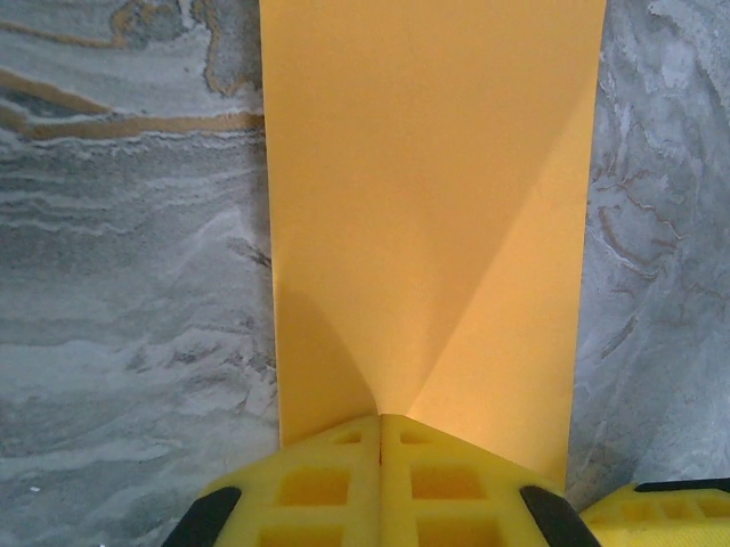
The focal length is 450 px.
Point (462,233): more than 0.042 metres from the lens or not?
Yes.
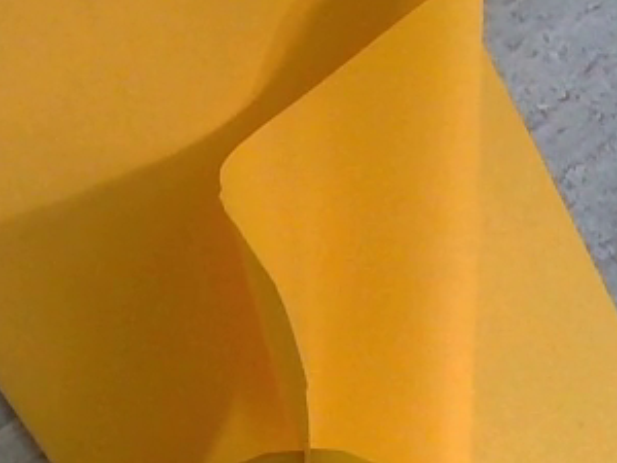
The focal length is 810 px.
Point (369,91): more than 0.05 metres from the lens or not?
Yes.
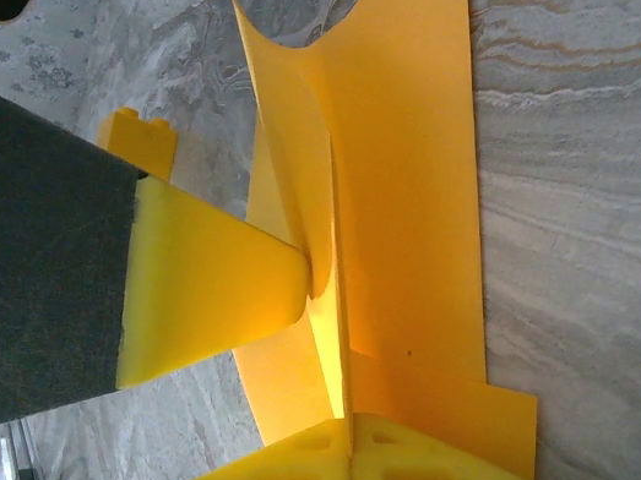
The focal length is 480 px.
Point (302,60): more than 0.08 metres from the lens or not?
Yes.
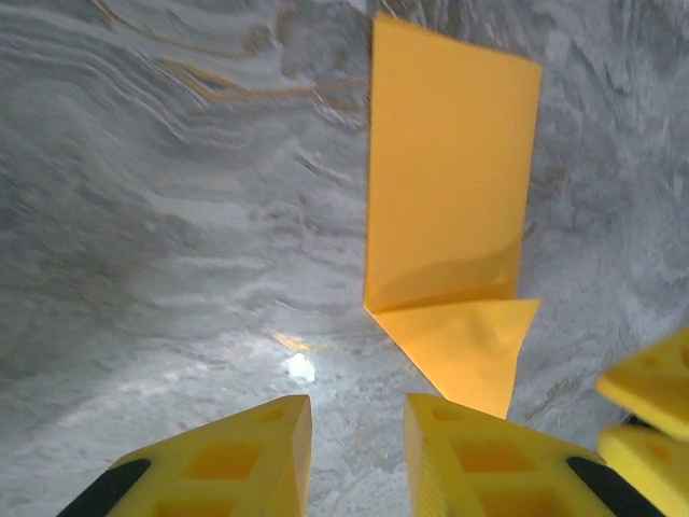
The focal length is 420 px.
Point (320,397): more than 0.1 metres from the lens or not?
Yes.
